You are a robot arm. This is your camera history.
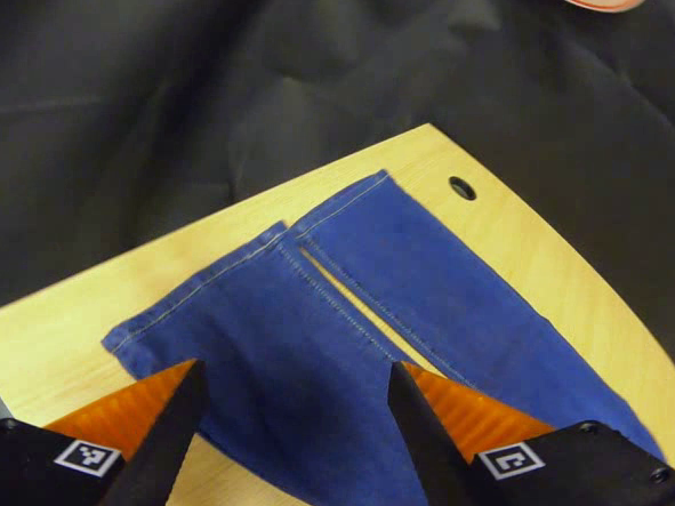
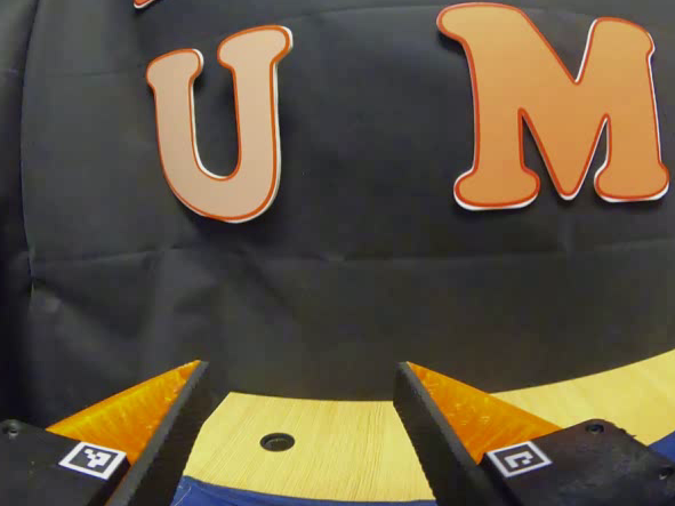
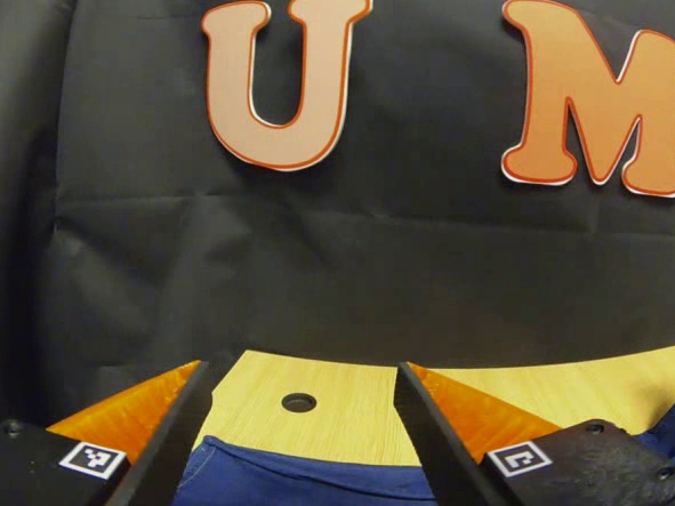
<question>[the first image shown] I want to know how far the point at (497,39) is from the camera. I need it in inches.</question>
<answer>18.3 in</answer>
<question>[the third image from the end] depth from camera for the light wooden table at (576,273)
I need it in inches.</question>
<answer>20.7 in</answer>
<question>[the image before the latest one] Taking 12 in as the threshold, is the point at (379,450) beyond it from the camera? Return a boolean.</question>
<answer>true</answer>
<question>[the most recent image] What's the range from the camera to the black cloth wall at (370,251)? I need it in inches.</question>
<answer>21.8 in</answer>
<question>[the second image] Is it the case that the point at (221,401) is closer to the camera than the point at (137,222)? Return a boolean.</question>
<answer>false</answer>
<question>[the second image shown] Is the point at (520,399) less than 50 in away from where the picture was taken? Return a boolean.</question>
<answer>true</answer>
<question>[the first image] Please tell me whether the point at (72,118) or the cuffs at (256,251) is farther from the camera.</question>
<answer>the point at (72,118)</answer>
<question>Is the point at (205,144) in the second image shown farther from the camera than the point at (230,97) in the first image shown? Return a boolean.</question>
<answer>false</answer>
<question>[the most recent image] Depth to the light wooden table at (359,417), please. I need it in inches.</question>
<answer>20.8 in</answer>
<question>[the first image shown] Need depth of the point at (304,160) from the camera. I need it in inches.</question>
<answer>31.8 in</answer>
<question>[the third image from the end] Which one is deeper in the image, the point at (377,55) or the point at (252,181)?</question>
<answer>the point at (252,181)</answer>
